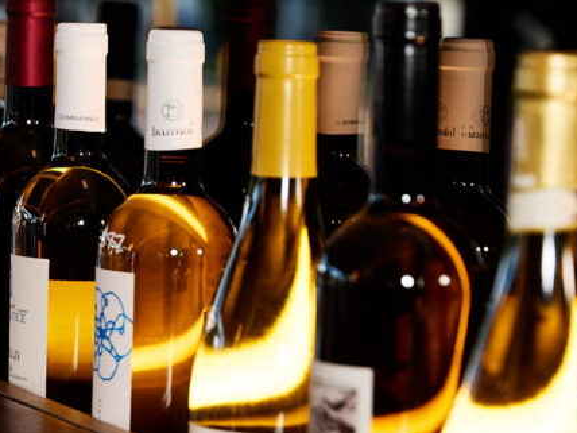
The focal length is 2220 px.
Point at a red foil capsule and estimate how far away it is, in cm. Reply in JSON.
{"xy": [30, 34], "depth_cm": 129.2}
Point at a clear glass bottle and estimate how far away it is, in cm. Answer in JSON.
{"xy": [268, 289], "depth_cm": 113.3}
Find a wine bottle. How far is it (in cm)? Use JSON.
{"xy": [541, 379], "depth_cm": 99.1}
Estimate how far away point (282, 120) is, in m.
1.084
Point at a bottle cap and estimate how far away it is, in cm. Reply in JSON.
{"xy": [550, 142], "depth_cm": 93.1}
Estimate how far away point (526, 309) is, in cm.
99.2
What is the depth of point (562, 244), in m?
1.005
